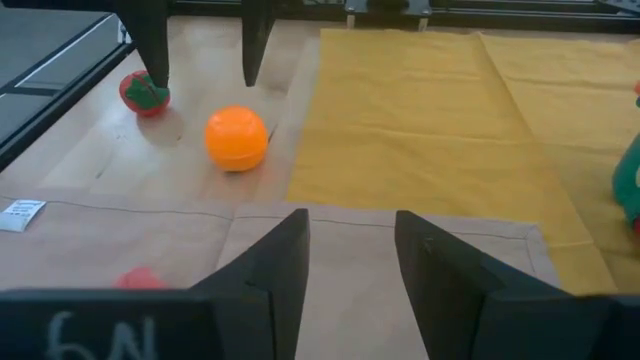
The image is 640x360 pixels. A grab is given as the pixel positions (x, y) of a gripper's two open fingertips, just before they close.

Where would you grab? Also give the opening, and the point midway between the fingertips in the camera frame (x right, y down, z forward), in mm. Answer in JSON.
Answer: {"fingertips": [[196, 158], [280, 139]], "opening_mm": 73, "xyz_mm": [-68, -25, 280]}

